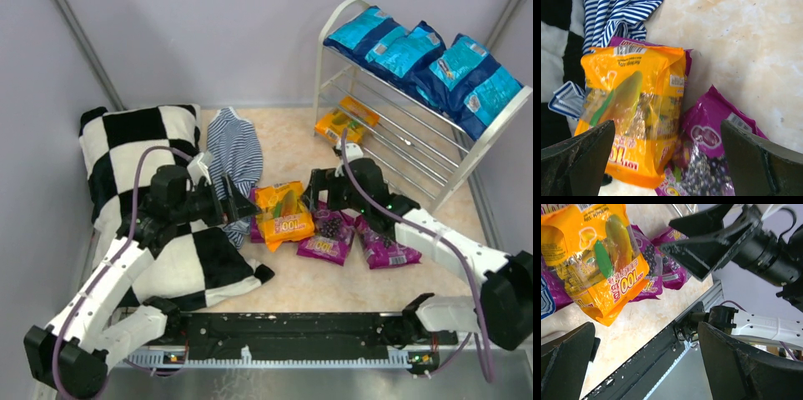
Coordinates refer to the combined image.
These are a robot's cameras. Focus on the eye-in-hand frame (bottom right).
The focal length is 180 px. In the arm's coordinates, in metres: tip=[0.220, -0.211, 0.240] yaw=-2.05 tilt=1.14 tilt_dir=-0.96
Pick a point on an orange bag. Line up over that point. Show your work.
Orange bag: pixel (591, 258)
Spot straight below the gripper: (550, 317)
Error right in the picture ≈ 0.013 m
Error up in the picture ≈ 0.083 m
Picture right, in the arm's axes = (cos(yaw), sin(yaw)) = (cos(-2.05), sin(-2.05)) = (-0.461, -0.887)
Picture up, in the arm's axes = (-sin(yaw), cos(yaw)) = (0.887, -0.461)
Move = error right * picture right + error up * picture up = 0.013 * (-0.461, -0.887) + 0.083 * (0.887, -0.461) = (0.068, -0.050) m
Goal = tip + move = (0.220, -0.211) + (0.068, -0.050) = (0.288, -0.261) m
Distance to move = sqrt(0.068^2 + (-0.050)^2) = 0.084 m
Lined up before the move (within 0.02 m)? 0.084 >= 0.02, so no
